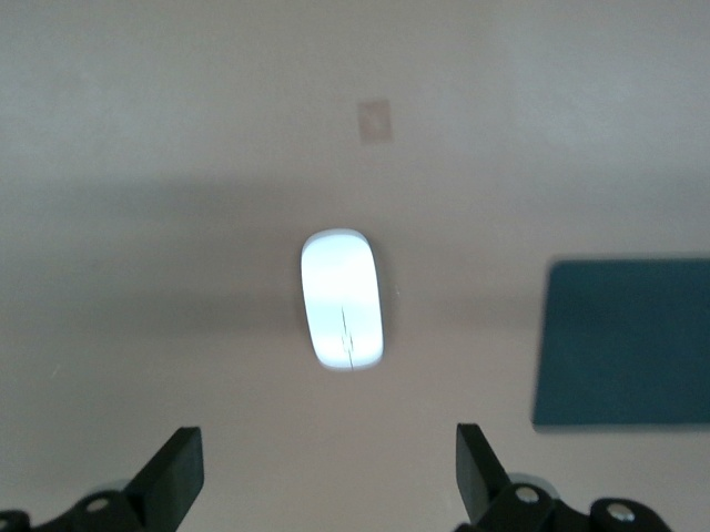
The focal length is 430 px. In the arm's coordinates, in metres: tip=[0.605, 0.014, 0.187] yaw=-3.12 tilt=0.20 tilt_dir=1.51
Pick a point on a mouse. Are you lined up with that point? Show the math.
Mouse: pixel (338, 274)
Where the gripper would land: (348, 285)
Error right in the picture ≈ -0.008 m
Error up in the picture ≈ 0.009 m
Picture right, in the arm's axes = (cos(yaw), sin(yaw)) = (cos(-3.12), sin(-3.12)) = (-1.000, -0.022)
Picture up, in the arm's axes = (-sin(yaw), cos(yaw)) = (0.022, -1.000)
Move = error right × picture right + error up × picture up = -0.008 × (-1.000, -0.022) + 0.009 × (0.022, -1.000) = (0.008, -0.009) m
Target = tip + move = (0.605, 0.014) + (0.008, -0.009) = (0.613, 0.005) m
Distance to move = √(0.008² + (-0.009)²) = 0.012 m
Lined up (within 0.02 m)? 0.012 < 0.02, so yes
